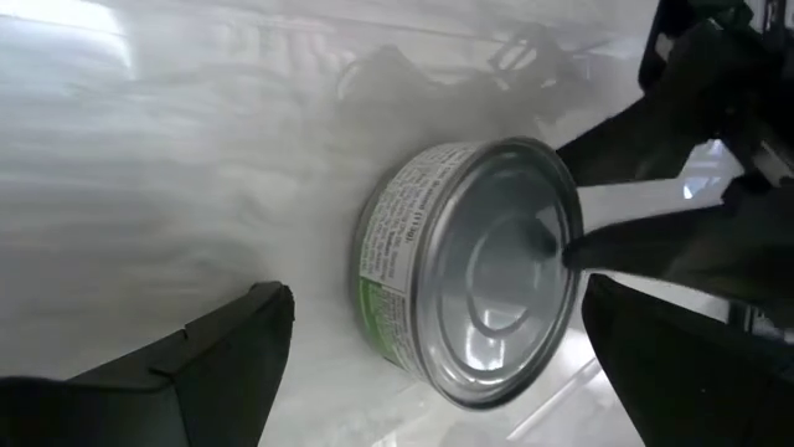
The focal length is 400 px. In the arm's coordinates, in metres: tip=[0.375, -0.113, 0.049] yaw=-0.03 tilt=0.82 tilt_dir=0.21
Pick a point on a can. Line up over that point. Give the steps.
Can: pixel (464, 284)
Spot straight below the gripper: (437, 297)
Offset right in the image ~ 0.011 m
Offset up in the image ~ 0.001 m
Image right, in the arm's axes = (cos(yaw), sin(yaw)) = (cos(-0.03), sin(-0.03)) = (1.000, -0.030)
Image up, in the arm's axes = (-sin(yaw), cos(yaw)) = (0.030, 1.000)
Move = offset right * image right + offset up * image up = 0.011 * (1.000, -0.030) + 0.001 * (0.030, 1.000) = (0.011, 0.001) m
Goal = tip + move = (0.375, -0.113) + (0.011, 0.001) = (0.386, -0.112) m
Distance to move = sqrt(0.011**2 + 0.001**2) = 0.011 m
Lined up to begin with (within 0.02 m)? 0.011 < 0.02, so yes
